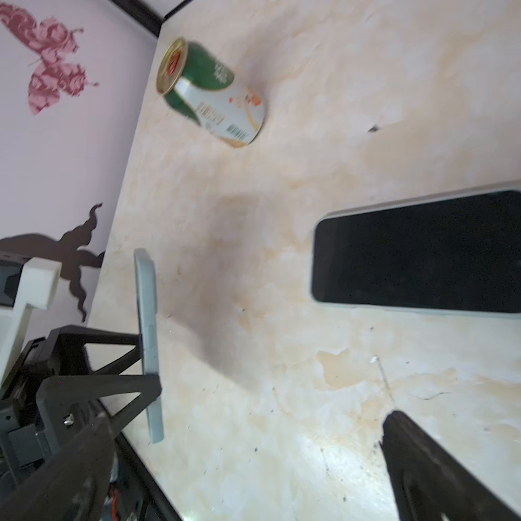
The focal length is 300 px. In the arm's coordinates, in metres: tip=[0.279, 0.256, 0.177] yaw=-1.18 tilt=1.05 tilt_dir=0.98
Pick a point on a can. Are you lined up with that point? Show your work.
Can: at (198, 85)
Where the gripper would land if lowered straight down: (417, 403)
Offset right in the image ≈ -0.121 m
Offset up in the image ≈ 0.266 m
Image right, in the arm's axes = (cos(yaw), sin(yaw)) = (cos(-1.18), sin(-1.18)) = (0.381, -0.925)
Image up, in the arm's axes = (-sin(yaw), cos(yaw)) = (0.925, 0.381)
Move = offset right × image right + offset up × image up = -0.121 × (0.381, -0.925) + 0.266 × (0.925, 0.381) = (0.200, 0.213) m
Goal = tip + move = (0.279, 0.256) + (0.200, 0.213) = (0.479, 0.469) m
Distance to move = √(0.200² + 0.213²) = 0.292 m
Lined up (within 0.02 m)? 0.292 ≥ 0.02, so no
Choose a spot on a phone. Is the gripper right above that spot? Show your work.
Phone: at (445, 254)
Where the gripper would land if lowered straight down: (417, 403)
Offset right in the image ≈ 0.035 m
Offset up in the image ≈ 0.088 m
Image right, in the arm's axes = (cos(yaw), sin(yaw)) = (cos(-1.18), sin(-1.18)) = (0.381, -0.925)
Image up, in the arm's axes = (-sin(yaw), cos(yaw)) = (0.925, 0.381)
Move = offset right × image right + offset up × image up = 0.035 × (0.381, -0.925) + 0.088 × (0.925, 0.381) = (0.095, 0.001) m
Goal = tip + move = (0.279, 0.256) + (0.095, 0.001) = (0.374, 0.257) m
Distance to move = √(0.095² + 0.001²) = 0.095 m
Lined up (within 0.02 m)? 0.095 ≥ 0.02, so no
